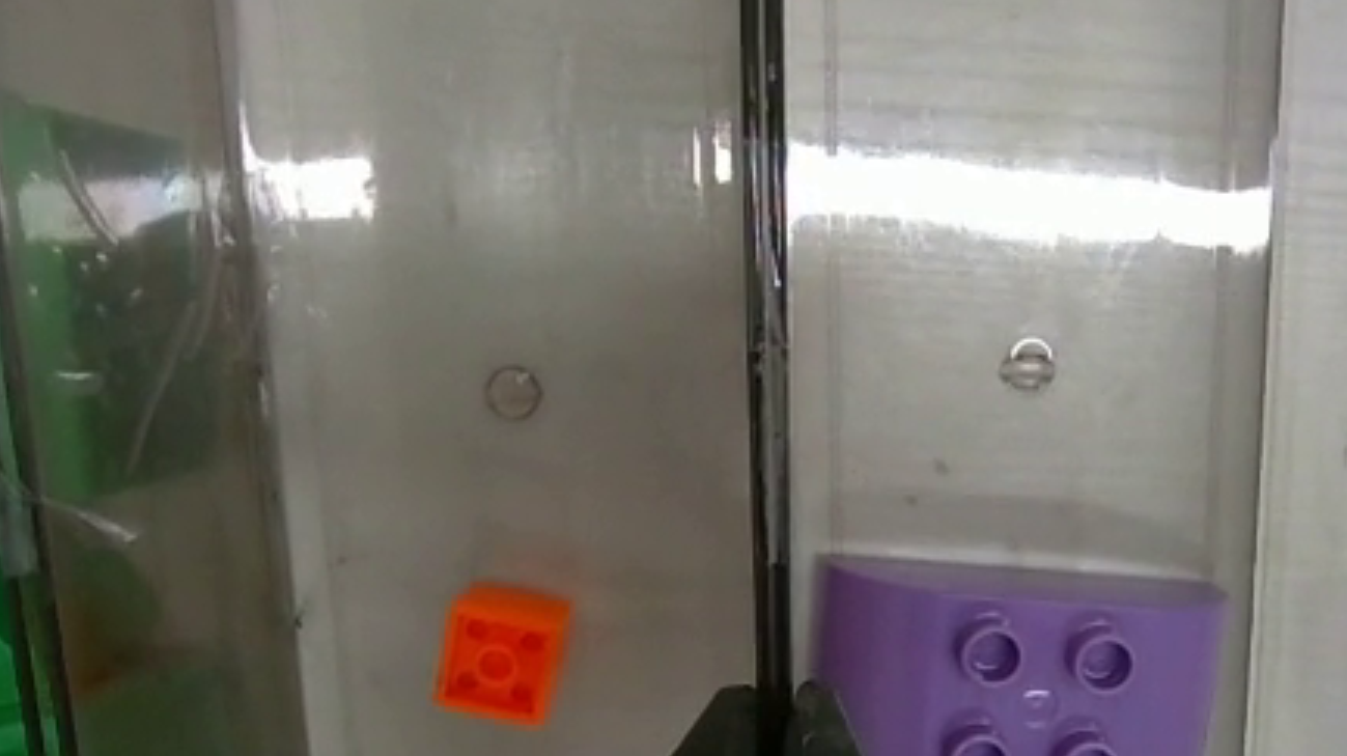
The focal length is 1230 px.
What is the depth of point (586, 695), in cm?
19.3
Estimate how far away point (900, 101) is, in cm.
17.8
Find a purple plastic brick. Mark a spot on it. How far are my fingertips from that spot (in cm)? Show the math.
Where the fingertips would meet: at (781, 713), depth ≈ 14.9 cm
Purple plastic brick: at (993, 686), depth ≈ 17.1 cm
Ahead = object depth - fingertip depth = 17.1 - 14.9 = 2.2 cm
Right of the fingertips ≈ 2.9 cm
Down from the fingertips ≈ -0.1 cm
Straight-line distance = sqrt(ahead^2 + right^2 + down^2) = sqrt(2.2^2 + 2.9^2 + (-0.1)^2) = 3.6 cm
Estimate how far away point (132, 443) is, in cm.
17.5
